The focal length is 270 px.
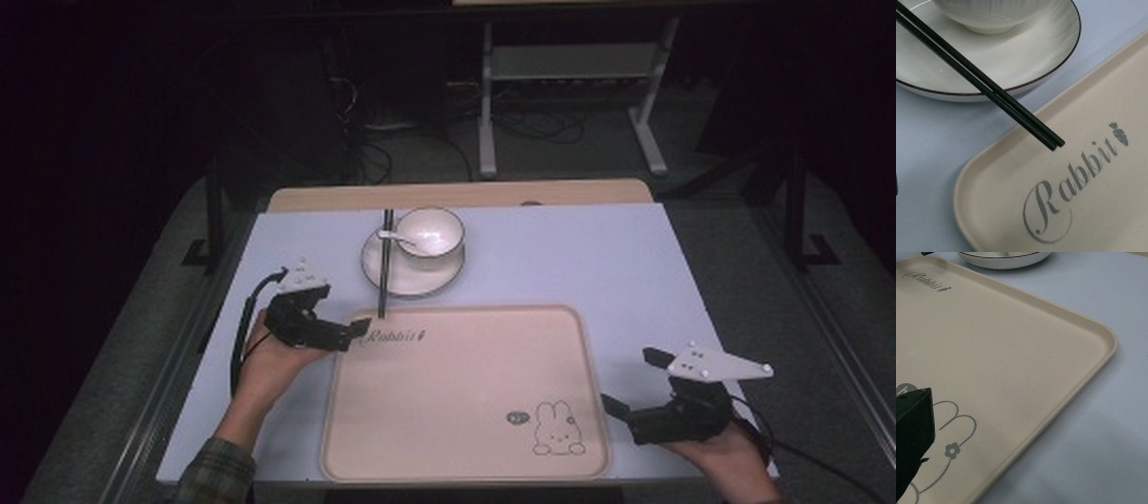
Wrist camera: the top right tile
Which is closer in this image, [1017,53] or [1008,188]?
[1008,188]

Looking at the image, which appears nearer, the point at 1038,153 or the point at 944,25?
the point at 1038,153

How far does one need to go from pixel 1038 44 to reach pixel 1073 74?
1.61 inches

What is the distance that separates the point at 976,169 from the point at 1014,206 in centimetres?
3.3

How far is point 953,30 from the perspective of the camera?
245 mm

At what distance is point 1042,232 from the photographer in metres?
0.16

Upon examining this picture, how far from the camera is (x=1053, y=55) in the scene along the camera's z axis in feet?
0.74

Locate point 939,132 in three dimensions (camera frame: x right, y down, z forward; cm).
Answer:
(-6.0, 0.4, 19.3)

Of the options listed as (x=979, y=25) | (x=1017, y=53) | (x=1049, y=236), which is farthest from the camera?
(x=1017, y=53)

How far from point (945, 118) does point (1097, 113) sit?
115 mm

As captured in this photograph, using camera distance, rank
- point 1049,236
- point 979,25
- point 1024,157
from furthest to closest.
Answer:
point 979,25 → point 1024,157 → point 1049,236

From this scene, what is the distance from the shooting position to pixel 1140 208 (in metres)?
0.17

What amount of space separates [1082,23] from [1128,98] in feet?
0.34

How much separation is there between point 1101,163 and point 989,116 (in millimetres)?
86

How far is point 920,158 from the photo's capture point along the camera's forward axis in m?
0.18

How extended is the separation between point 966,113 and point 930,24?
0.340 ft

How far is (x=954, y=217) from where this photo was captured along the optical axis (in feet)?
0.53

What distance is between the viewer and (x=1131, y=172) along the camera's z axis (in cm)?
18.9

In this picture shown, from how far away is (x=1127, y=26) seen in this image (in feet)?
0.93

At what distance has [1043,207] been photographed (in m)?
0.17

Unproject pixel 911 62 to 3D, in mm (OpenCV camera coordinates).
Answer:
(-92, -53, 219)

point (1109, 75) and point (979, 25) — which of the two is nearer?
point (979, 25)

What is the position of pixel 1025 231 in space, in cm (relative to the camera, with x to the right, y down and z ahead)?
(0.2, 6.2, 16.0)
